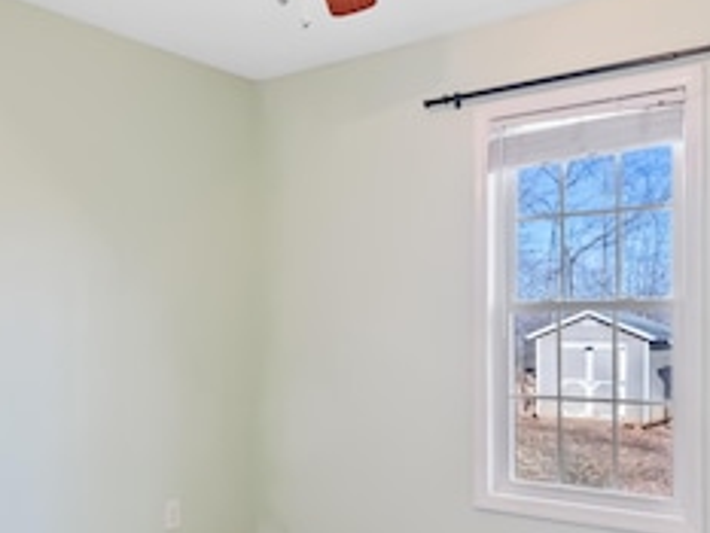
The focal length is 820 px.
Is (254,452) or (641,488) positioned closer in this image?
(641,488)

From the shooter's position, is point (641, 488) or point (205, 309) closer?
point (641, 488)

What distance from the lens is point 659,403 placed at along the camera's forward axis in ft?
9.66

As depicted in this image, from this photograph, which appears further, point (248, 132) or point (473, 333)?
point (248, 132)

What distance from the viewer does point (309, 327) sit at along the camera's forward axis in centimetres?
385

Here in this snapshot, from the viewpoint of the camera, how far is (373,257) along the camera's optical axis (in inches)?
144

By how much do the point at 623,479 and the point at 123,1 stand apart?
2585 mm

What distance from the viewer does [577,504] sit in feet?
10.0

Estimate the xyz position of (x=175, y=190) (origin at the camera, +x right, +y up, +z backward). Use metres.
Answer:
(-0.80, 0.32, -3.70)

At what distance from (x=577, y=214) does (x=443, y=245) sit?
0.56m

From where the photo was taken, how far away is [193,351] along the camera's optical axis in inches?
147

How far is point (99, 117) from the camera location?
3404mm

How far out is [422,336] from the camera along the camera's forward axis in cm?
349

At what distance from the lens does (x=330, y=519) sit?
3.69 meters

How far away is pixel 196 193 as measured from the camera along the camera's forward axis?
12.5ft

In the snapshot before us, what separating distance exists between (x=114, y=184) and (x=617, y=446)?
2.26 m

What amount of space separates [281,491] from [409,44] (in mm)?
2127

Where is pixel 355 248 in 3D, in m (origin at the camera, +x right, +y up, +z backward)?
(0.00, 0.07, -3.72)

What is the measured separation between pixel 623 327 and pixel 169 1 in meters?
2.09

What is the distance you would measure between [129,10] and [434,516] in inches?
93.1

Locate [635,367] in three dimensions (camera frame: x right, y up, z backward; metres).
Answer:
(1.04, -0.38, -3.02)
